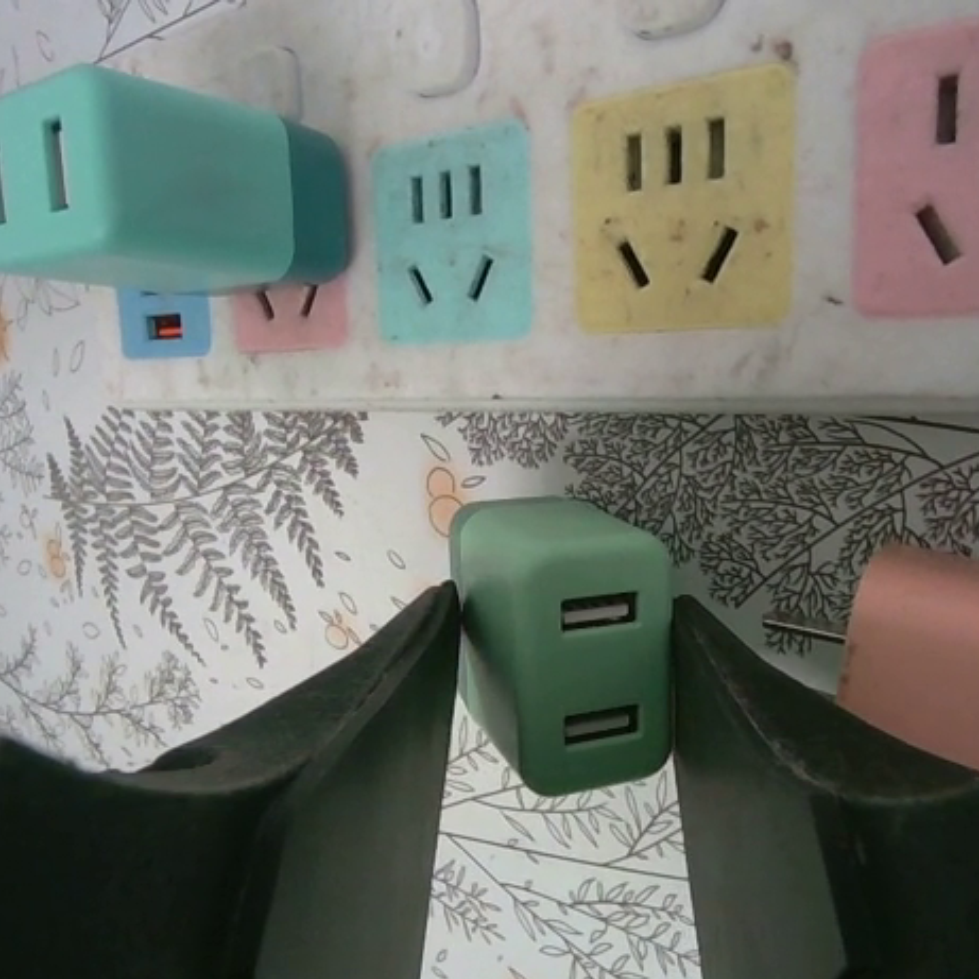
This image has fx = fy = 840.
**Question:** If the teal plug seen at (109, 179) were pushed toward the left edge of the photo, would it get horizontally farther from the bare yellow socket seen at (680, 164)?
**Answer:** yes

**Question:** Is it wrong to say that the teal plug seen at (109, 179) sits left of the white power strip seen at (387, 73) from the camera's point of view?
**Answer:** no

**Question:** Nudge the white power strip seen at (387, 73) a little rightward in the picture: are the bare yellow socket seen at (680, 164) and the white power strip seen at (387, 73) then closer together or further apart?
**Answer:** closer together

